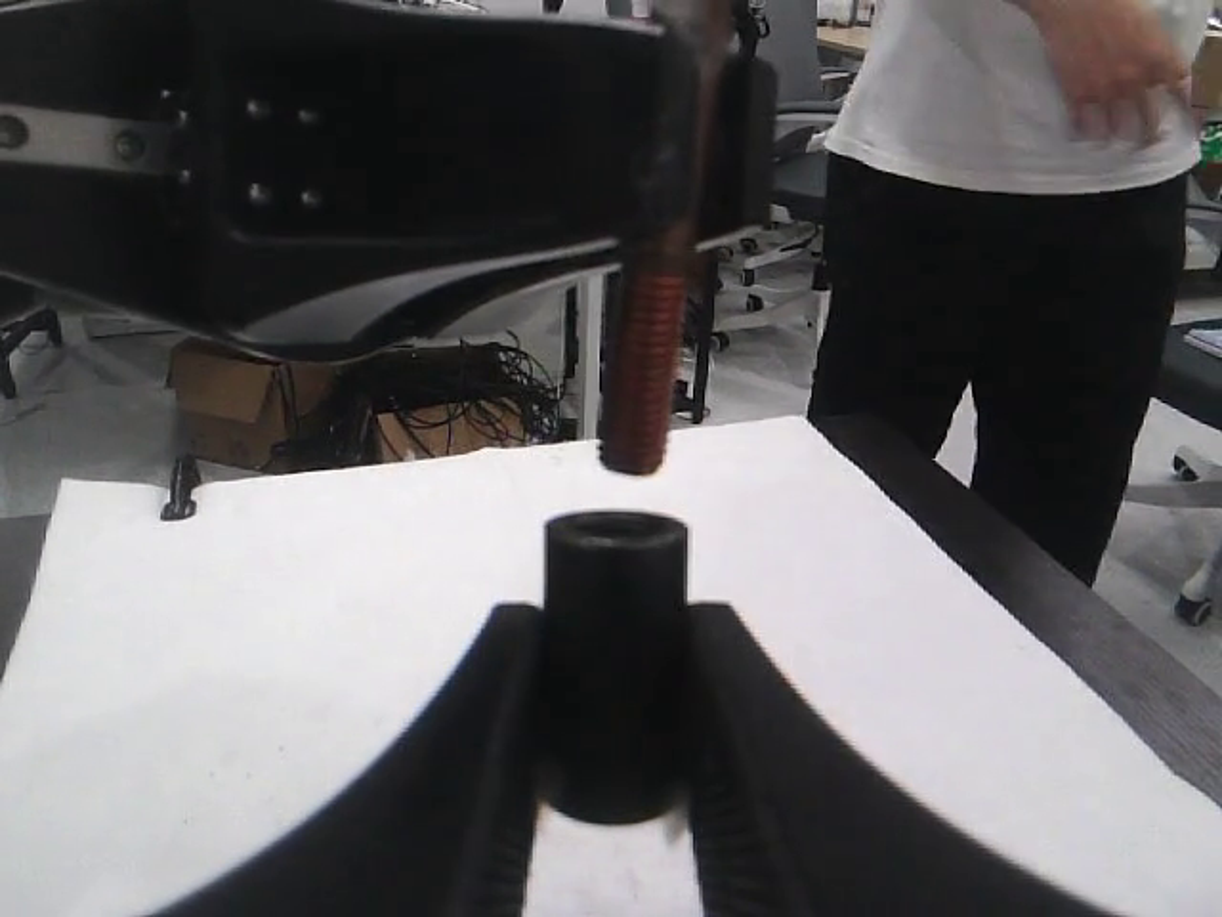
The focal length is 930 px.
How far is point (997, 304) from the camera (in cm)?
93.5
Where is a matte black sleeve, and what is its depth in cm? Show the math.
Pixel: (615, 575)
Edge pixels: (610, 512), (610, 824)
Span in pixels = 824 − 512 = 312 px
Real span ≈ 3.5 cm
Distance from the camera = focal length × real span / span in pixels = 930 × 3.5 / 312 = 10.4 cm
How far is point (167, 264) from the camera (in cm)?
14.1
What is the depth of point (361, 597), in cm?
60.6
